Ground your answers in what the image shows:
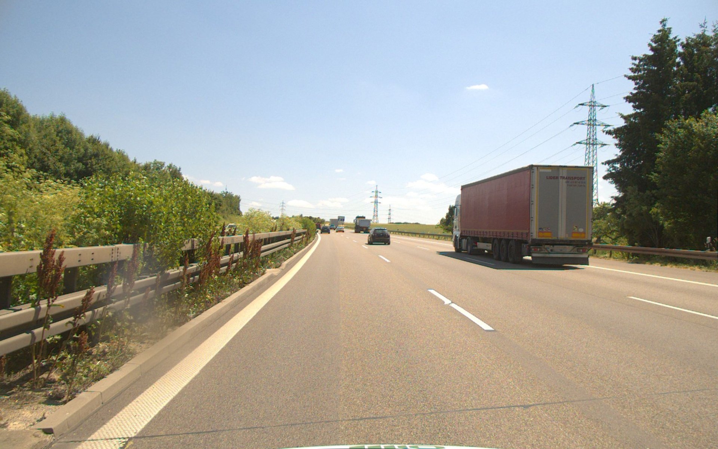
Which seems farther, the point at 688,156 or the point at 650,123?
the point at 650,123

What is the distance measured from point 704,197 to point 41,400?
98.2ft

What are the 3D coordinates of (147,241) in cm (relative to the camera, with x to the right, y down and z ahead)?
(-294, 27, 817)

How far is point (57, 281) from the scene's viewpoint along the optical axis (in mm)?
6102

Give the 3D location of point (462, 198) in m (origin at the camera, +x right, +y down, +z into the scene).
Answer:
(6.18, -1.37, 38.28)

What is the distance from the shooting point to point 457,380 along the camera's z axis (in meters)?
6.21

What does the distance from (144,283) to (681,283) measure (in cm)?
1632

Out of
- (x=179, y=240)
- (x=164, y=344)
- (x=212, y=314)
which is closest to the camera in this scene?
(x=164, y=344)

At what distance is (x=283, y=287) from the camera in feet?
51.6

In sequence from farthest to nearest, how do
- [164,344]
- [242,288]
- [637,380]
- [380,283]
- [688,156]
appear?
[688,156] → [380,283] → [242,288] → [164,344] → [637,380]

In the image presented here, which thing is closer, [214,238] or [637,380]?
[637,380]

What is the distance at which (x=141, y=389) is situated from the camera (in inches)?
227

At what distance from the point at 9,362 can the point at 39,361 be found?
2.12 m

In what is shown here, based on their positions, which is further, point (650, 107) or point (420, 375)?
point (650, 107)

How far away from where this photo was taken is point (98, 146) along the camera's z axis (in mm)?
71499

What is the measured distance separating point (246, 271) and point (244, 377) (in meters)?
8.11

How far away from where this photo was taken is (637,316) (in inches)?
433

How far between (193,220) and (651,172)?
1317 inches

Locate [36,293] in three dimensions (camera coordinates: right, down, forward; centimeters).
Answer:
(-327, 69, 600)

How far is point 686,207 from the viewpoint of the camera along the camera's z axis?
30.1 metres

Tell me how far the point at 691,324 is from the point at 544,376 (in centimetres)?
511

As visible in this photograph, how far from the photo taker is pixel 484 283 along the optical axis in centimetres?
1757

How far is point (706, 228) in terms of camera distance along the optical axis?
99.6 ft
